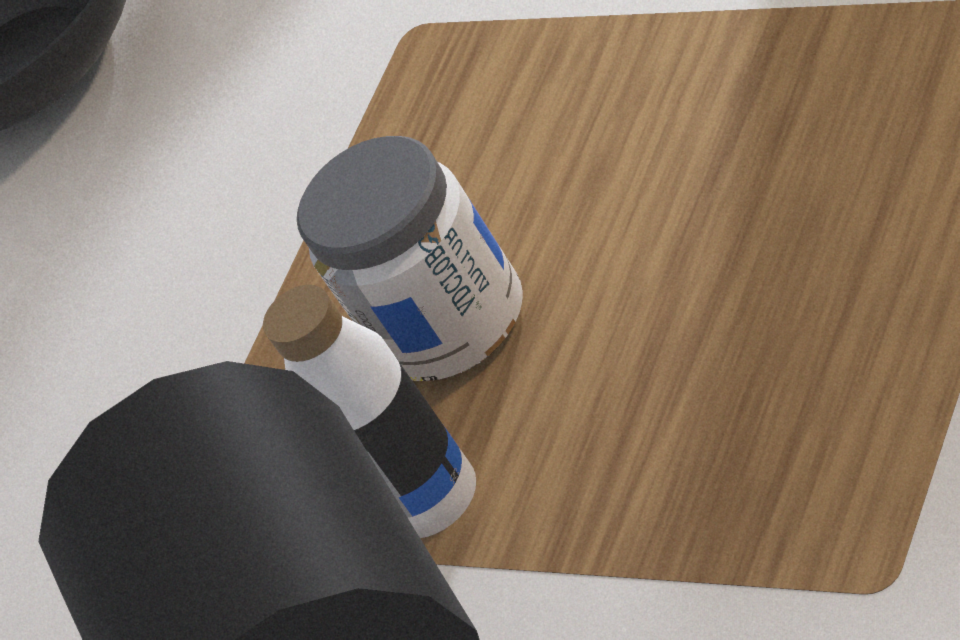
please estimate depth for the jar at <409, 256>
131cm

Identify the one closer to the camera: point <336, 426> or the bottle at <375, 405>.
Point <336, 426>

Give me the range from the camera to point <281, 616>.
83cm

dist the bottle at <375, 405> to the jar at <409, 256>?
9cm

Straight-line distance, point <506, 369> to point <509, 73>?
19cm

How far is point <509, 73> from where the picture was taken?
149cm

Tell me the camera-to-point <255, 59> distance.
158cm

